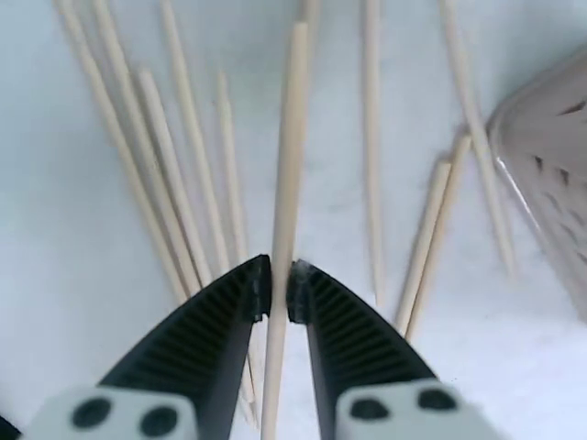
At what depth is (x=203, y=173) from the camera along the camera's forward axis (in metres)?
0.19

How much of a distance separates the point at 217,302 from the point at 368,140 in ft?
0.35

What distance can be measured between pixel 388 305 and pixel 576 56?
0.14 metres

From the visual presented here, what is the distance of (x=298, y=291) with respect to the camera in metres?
0.12

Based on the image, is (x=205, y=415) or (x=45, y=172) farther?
(x=45, y=172)

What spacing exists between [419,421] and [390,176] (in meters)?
0.13

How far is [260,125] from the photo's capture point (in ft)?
0.59

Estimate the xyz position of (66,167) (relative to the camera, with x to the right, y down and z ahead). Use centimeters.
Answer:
(-9.9, -2.1, 18.7)

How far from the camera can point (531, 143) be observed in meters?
0.15

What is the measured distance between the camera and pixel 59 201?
19.3 cm

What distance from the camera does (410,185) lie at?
0.626ft

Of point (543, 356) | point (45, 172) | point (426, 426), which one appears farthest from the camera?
point (543, 356)

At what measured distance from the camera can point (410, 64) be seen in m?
0.17

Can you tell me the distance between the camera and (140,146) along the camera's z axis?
183mm

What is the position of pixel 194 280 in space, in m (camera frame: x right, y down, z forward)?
(-0.047, 0.033, 0.207)

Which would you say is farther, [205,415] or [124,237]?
[124,237]

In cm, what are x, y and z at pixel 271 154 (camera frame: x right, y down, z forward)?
(-0.8, -2.7, 18.6)

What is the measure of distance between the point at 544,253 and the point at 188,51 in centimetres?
18.8

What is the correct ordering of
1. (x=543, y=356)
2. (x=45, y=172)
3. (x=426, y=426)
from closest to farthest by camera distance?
(x=426, y=426), (x=45, y=172), (x=543, y=356)

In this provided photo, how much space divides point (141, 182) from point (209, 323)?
108 mm

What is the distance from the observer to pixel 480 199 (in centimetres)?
19.3

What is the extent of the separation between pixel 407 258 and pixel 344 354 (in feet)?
0.40

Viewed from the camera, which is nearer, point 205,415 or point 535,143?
point 205,415
